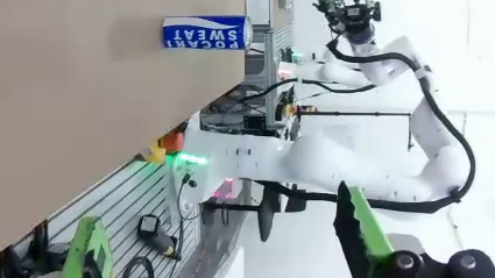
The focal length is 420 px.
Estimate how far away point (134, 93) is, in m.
0.564
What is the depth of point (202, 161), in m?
1.012
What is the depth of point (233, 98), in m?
2.972
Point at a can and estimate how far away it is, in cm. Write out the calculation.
Position in the image: (206, 31)
Edge pixels: (161, 33), (246, 33)
Size in the image = 246 - 161 = 85 px
Actual size ~ 13.2 cm
Depth = focal length * actual size / size in the image = 420 * 13.2 / 85 = 65.2 cm
